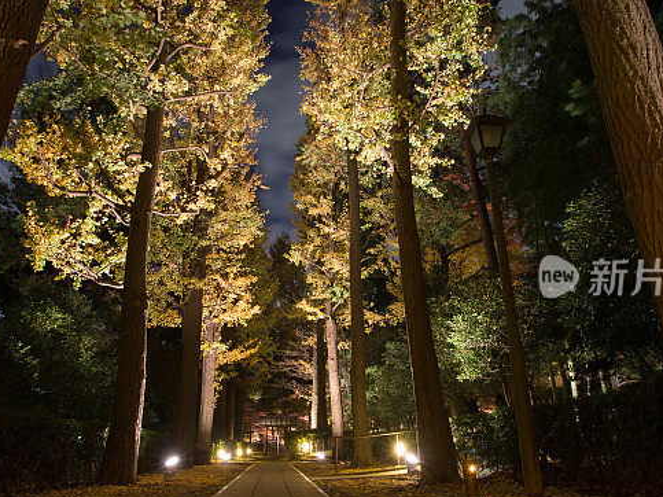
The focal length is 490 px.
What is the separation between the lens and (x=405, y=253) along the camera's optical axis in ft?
29.3

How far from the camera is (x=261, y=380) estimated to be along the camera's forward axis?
28465mm

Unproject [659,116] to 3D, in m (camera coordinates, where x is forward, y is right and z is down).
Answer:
(4.25, 2.61, -1.05)

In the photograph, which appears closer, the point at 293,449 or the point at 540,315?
the point at 540,315

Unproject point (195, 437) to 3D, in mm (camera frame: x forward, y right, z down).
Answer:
(14729, -4263, 5888)

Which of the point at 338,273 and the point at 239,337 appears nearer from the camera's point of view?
the point at 338,273

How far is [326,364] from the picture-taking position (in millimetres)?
25688

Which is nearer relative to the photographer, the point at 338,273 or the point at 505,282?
the point at 505,282

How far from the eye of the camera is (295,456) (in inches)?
902

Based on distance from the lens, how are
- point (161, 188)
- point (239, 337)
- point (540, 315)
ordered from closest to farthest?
point (540, 315) < point (161, 188) < point (239, 337)

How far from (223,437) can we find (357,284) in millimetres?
18523

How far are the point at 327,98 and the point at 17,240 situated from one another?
41.2 ft

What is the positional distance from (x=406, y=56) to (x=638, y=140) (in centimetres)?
688

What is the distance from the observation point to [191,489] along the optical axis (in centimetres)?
838

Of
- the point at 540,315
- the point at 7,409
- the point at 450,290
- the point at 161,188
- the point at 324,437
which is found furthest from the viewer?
the point at 324,437

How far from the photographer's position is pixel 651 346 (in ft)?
25.0

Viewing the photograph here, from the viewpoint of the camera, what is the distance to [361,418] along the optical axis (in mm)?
13501

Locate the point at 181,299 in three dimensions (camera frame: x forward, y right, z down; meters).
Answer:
(15.04, -4.73, 1.63)

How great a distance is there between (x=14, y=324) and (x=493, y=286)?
39.7 feet

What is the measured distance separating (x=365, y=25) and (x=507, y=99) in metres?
5.20

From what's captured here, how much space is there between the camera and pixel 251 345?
22.6 metres

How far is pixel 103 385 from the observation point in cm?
1526

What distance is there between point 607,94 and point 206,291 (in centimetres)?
1311
